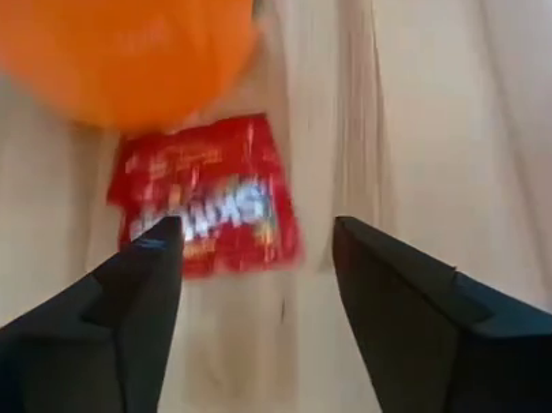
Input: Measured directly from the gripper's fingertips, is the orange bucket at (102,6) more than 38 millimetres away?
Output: yep
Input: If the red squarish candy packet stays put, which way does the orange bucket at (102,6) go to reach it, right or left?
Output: right
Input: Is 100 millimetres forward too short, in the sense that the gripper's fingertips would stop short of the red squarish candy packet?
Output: nope
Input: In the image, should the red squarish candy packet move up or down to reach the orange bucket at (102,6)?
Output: up
